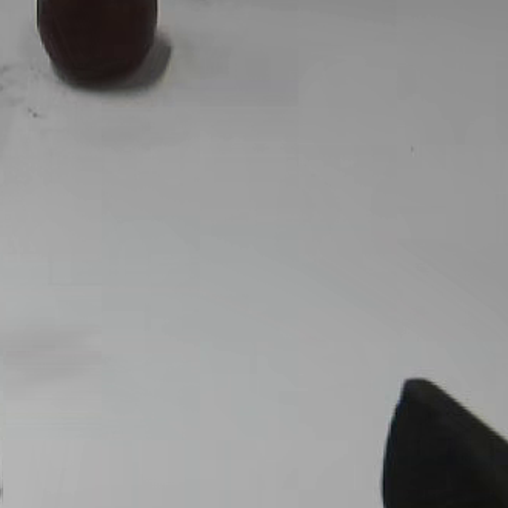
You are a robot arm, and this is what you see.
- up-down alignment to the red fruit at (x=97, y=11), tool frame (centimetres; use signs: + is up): 3.7
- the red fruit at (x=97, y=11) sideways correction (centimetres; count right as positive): -5.1
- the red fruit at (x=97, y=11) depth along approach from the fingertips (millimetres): 376
